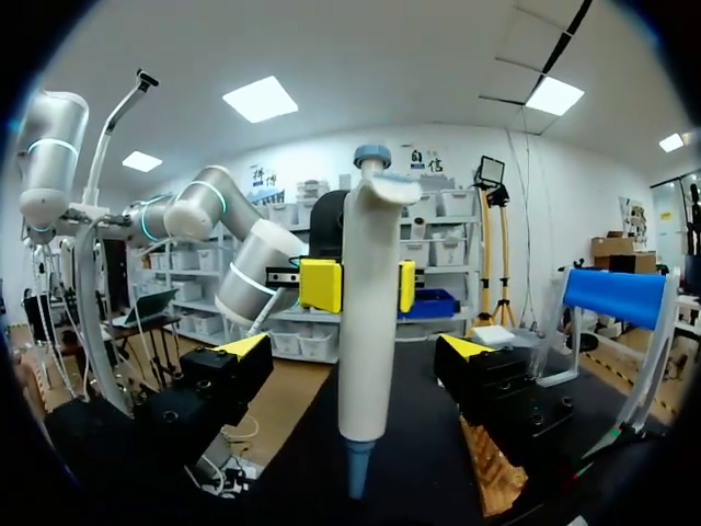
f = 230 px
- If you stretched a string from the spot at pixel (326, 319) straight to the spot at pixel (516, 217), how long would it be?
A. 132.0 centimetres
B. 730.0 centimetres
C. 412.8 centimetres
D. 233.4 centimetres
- D.
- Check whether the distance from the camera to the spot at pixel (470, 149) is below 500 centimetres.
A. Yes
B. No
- A.
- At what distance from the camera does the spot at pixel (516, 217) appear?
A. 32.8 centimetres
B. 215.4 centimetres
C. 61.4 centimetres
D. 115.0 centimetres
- B.
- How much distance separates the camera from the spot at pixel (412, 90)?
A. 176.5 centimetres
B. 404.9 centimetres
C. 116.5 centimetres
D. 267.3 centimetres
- A.
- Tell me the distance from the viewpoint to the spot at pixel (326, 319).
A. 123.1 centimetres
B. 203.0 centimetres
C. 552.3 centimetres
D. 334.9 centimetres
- B.
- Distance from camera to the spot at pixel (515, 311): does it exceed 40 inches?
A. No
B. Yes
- B.
